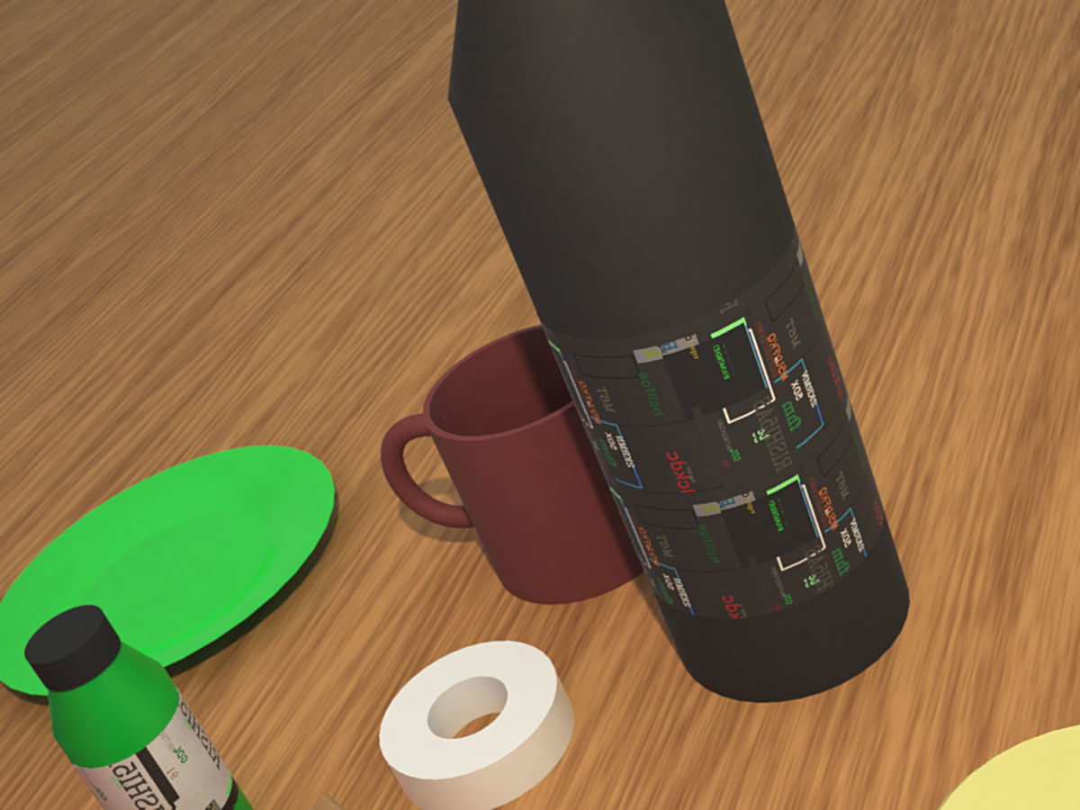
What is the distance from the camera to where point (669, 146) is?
44.7cm

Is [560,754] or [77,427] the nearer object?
[560,754]

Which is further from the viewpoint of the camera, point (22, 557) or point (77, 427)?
point (77, 427)

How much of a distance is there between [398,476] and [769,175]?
0.845ft

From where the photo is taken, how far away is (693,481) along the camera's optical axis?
50.2cm

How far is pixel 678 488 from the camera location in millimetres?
506

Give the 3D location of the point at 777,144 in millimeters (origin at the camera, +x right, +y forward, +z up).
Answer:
(143, 947, 157)

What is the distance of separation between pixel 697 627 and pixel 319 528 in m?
0.244

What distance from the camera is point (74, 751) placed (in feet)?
1.800

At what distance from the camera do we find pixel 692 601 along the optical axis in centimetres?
53.7

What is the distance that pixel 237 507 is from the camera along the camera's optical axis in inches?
31.48

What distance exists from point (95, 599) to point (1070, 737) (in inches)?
21.65

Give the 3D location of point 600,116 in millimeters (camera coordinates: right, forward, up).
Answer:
(17, 439, 81)

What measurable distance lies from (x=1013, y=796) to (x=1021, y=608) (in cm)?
22.6

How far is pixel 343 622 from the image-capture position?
0.688 m

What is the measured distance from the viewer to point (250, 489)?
0.801 metres

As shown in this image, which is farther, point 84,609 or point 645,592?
point 645,592
